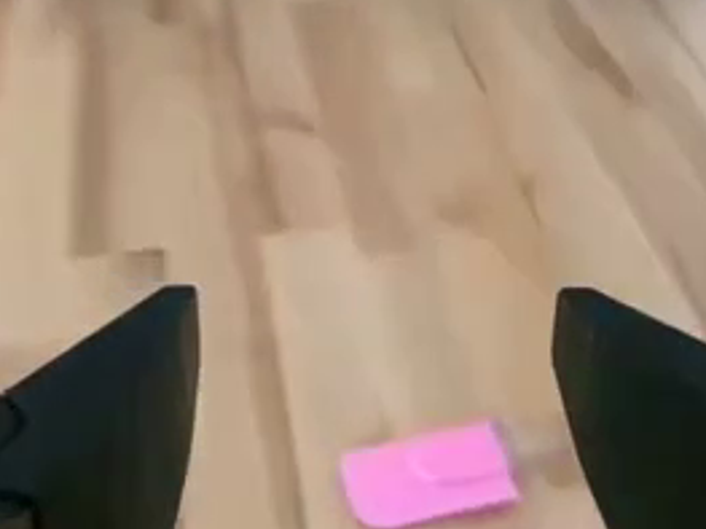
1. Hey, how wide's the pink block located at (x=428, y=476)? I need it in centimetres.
3 centimetres
